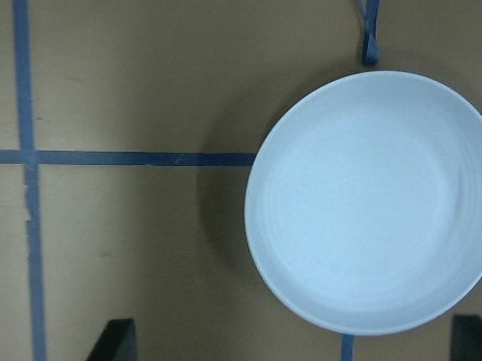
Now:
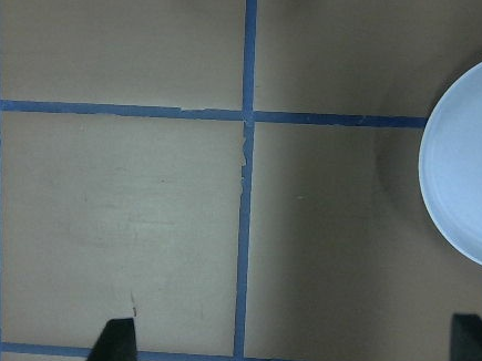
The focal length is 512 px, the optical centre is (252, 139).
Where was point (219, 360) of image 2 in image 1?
hidden
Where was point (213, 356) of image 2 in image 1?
hidden
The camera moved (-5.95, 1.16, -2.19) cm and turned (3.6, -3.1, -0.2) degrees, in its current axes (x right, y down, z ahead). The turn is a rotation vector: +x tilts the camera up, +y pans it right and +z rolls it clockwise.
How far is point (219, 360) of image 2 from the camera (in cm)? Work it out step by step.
Same point in image 1: hidden, so can't triangulate
Depth by eye ≈ 50.0 cm
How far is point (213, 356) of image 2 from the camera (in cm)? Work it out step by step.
Same point in image 1: hidden, so can't triangulate
Depth by eye ≈ 50.0 cm
